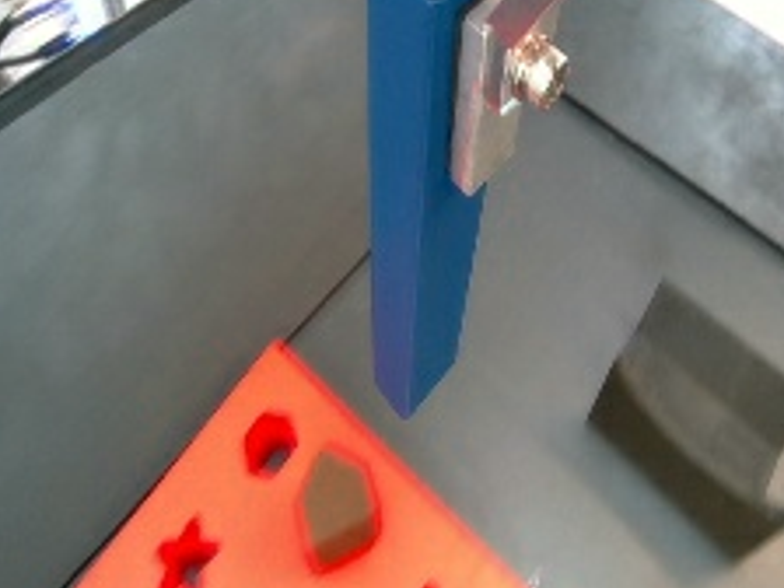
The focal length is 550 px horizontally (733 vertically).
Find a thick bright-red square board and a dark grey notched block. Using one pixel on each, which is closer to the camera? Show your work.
Thick bright-red square board: at (257, 579), depth ≈ 32.7 cm
Dark grey notched block: at (705, 414), depth ≈ 41.9 cm
Comparison: 32.7 < 41.9
Closer to the camera: thick bright-red square board
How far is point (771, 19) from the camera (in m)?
0.072
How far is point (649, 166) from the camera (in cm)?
55.1
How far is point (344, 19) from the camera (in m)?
0.476
